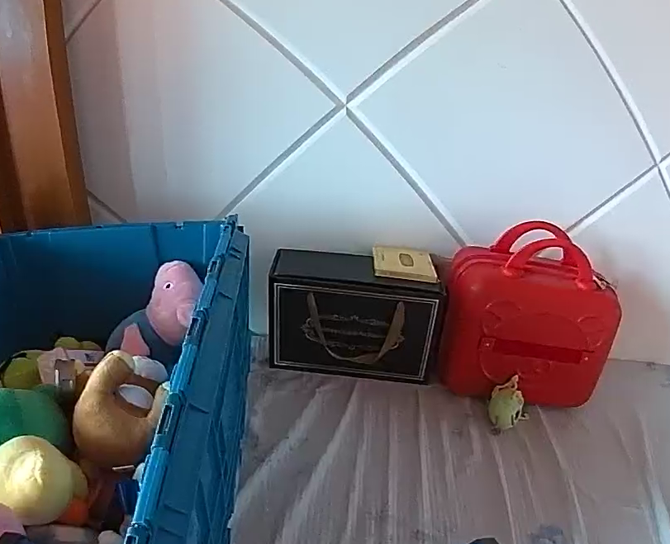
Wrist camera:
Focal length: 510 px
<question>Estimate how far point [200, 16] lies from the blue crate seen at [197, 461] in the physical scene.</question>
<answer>Close to 678 mm.</answer>
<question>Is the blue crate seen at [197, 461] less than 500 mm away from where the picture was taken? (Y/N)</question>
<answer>Y</answer>
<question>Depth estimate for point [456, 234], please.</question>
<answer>About 891 mm from the camera.</answer>
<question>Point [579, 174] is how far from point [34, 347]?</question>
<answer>Around 980 mm, point to point.</answer>
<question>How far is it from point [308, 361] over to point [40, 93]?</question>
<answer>It's about 619 mm.</answer>
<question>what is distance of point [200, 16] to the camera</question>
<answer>That's 711 mm.</answer>
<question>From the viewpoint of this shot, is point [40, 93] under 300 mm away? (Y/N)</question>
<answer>N</answer>
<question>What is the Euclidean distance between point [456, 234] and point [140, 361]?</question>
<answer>597 mm</answer>
